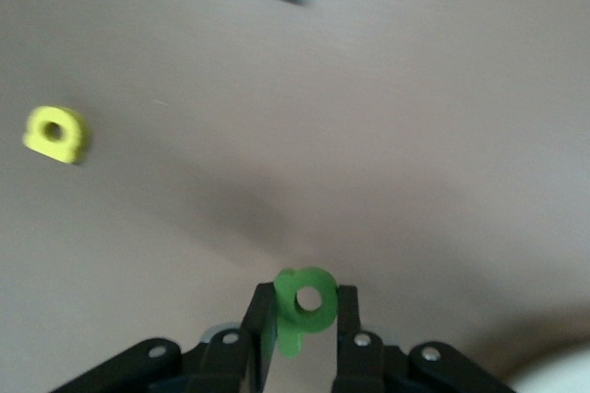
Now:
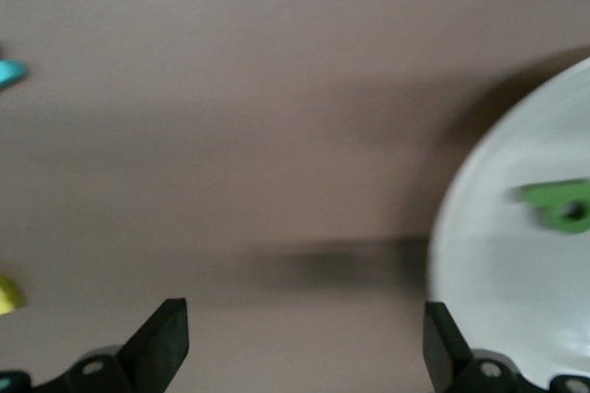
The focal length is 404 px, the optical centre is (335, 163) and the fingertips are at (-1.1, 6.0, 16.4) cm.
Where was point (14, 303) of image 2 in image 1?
[75, 157]
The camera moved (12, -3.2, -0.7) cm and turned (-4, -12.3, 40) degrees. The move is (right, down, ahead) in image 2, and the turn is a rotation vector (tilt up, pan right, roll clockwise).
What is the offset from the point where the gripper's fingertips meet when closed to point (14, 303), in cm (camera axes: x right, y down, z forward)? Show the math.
In image 1: (75, 157)
Lens distortion: small
Corrected for the turn = (75, 157) rotated by (4, 12.3, -40) degrees = (221, 257)
Shift in x = 221 - 14 = 207 px
Pixels from centre = 221 - 335 = -114 px
Depth = (focal length · move right - pixels from centre · move ahead) / shift = (404 · 12 - (-114) · (-0.7)) / 207 = (4848 - 79.8) / 207 = 4768.2 / 207 = 23.0 cm
Right of the camera ≈ -18.5 cm
Down from the camera ≈ 8.1 cm
Offset = (right, down, depth) - fingertips = (-18.5, 8.1, 23.0) - (-1.1, 6.0, 16.4) = (-17.4, 2.1, 6.6) cm
Between the fingers? no
